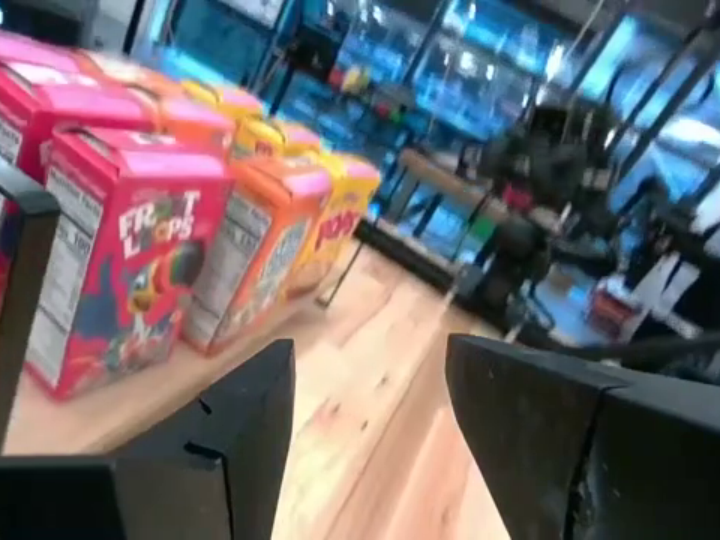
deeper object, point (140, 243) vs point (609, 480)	point (140, 243)
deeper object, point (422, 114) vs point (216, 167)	point (422, 114)
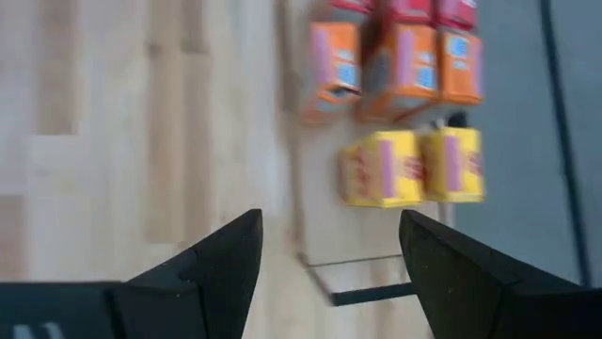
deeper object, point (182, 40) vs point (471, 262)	point (182, 40)
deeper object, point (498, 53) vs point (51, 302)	point (498, 53)
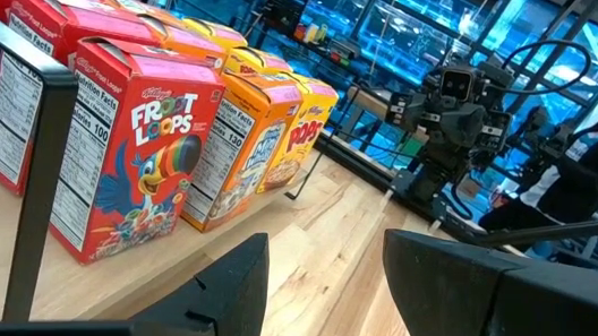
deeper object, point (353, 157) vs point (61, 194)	point (353, 157)
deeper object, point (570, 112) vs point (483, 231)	point (570, 112)
